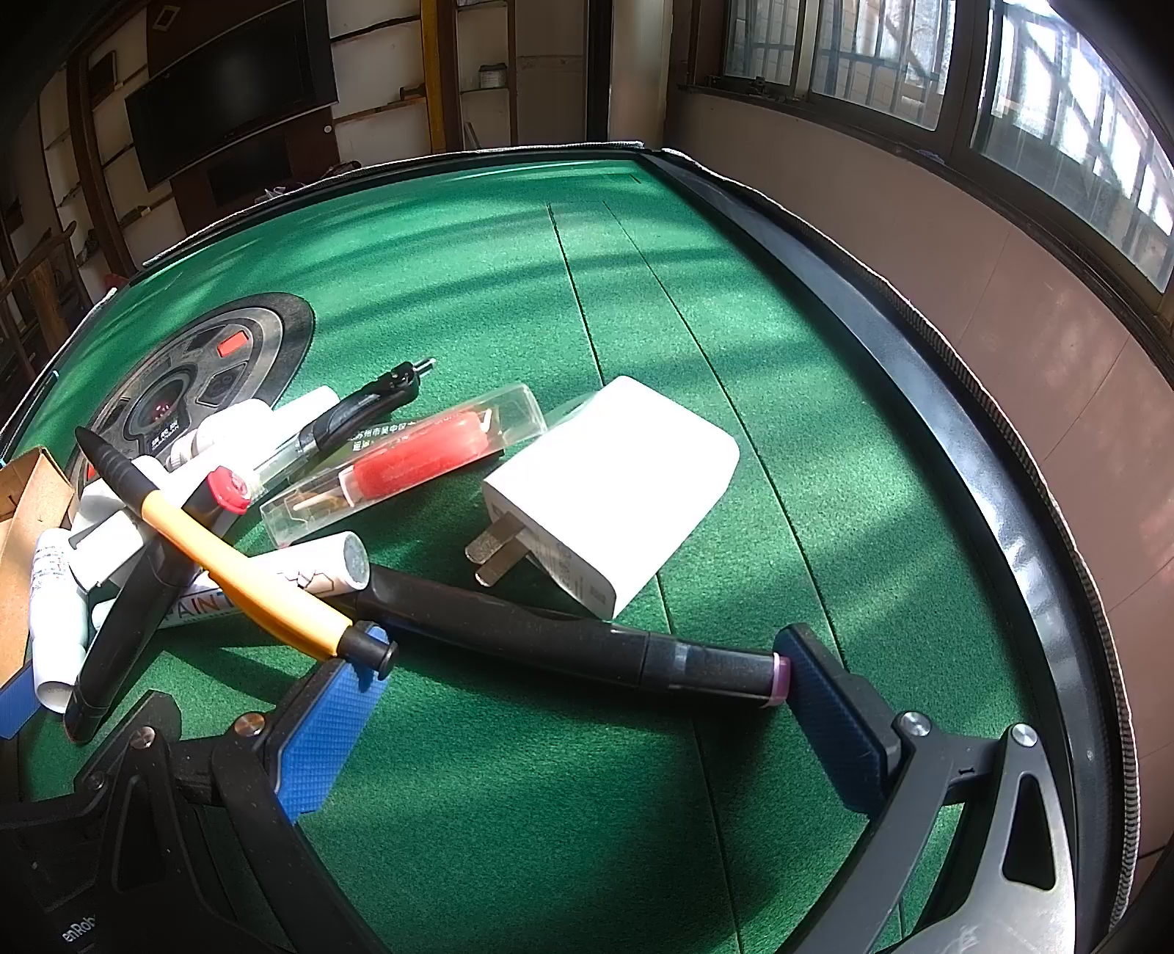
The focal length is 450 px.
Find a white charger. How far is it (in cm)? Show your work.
Pixel: (617, 492)
Endpoints: (529, 444), (665, 561)
Size in pixels = √((665 − 529)² + (561 − 444)²) = 179 px
True size ≈ 4.6 cm
Distance from the camera = focal length × true size / size in pixels = 450 × 4.6 / 179 = 11.6 cm
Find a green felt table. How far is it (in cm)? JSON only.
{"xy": [734, 309], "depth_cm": 21.8}
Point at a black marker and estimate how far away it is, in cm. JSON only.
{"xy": [558, 646], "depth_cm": 10.1}
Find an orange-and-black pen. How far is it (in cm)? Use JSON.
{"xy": [221, 558], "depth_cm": 8.0}
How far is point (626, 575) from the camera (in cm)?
9.9
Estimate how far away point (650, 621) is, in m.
0.12
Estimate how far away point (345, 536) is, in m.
0.10
